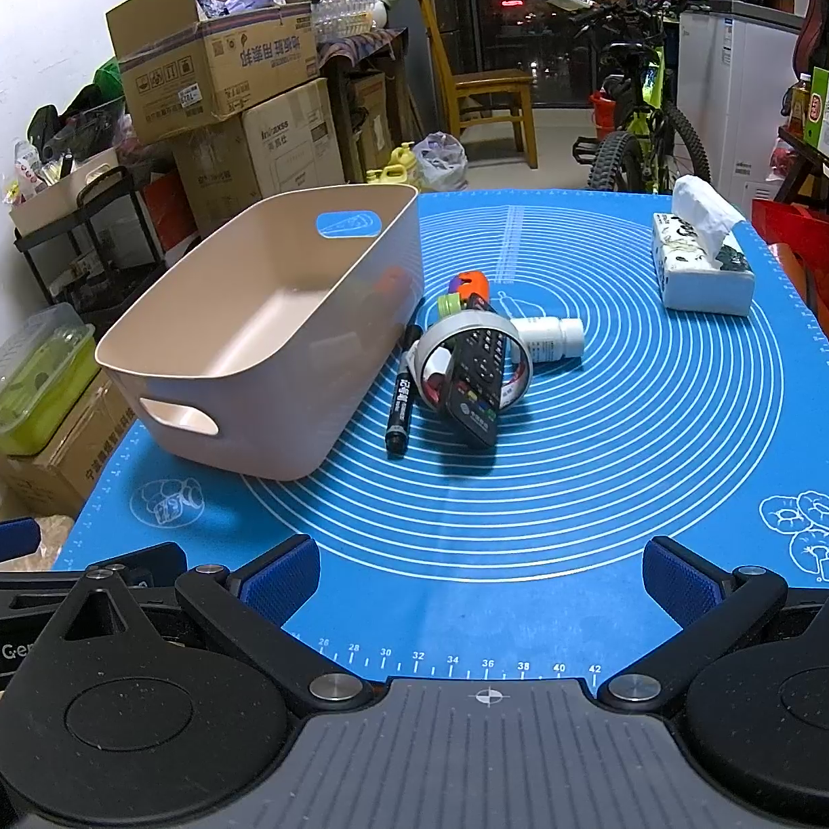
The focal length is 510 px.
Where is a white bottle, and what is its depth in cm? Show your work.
Location: (553, 339)
Edges: (522, 341), (584, 337)
Size in the image = √((584 - 522)² + (341 - 337)²) = 62 px
Actual size ≈ 5.0 cm
Distance = focal length · actual size / size in the image = 510 · 5.0 / 62 = 41.1 cm
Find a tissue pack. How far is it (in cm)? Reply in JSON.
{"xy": [702, 260], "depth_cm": 43.1}
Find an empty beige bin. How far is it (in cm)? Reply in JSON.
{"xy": [268, 328], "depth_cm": 49.7}
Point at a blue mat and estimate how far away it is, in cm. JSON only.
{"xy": [661, 423], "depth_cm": 36.8}
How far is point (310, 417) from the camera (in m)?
0.323
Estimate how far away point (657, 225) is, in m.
0.500
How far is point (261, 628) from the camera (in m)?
0.070
